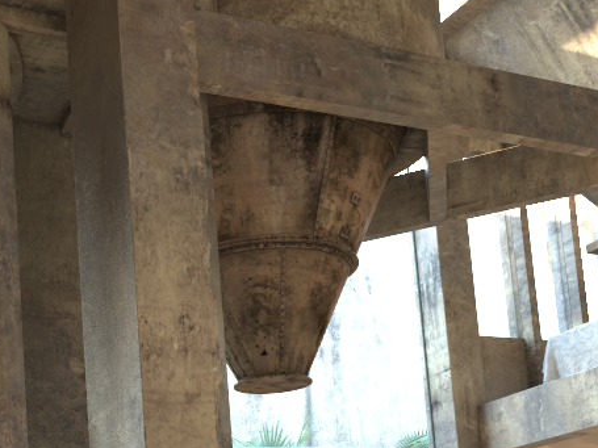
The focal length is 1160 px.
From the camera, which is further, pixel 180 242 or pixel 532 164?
pixel 532 164

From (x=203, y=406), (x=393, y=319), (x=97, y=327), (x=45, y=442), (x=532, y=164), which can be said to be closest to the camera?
(x=203, y=406)

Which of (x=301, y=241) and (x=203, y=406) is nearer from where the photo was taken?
(x=203, y=406)

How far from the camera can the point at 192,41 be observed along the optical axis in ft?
30.0

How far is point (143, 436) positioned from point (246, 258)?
3.96 m

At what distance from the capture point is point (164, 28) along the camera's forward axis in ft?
29.6

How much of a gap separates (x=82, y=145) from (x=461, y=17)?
903 centimetres

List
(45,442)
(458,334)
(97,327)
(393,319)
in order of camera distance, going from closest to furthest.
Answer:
1. (97,327)
2. (45,442)
3. (458,334)
4. (393,319)

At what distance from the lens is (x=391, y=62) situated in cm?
1127

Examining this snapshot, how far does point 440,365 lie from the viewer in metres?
16.2

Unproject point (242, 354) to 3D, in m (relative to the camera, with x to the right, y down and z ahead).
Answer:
(-0.57, 1.30, 11.72)

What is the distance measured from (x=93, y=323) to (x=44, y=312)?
2.87 m

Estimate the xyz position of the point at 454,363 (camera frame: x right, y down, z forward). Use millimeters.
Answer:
(2143, 1903, 16075)

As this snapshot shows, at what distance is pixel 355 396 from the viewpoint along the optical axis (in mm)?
57067

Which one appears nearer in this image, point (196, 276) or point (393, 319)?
point (196, 276)

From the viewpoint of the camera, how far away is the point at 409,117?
11.2m

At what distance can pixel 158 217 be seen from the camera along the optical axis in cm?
843

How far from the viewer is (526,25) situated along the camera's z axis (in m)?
16.7

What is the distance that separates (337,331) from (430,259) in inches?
1739

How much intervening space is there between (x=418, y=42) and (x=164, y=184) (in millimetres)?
4178

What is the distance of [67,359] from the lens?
11.4 metres

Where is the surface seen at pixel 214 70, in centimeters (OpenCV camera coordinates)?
(-72, -126, 1023)

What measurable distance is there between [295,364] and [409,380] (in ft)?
160
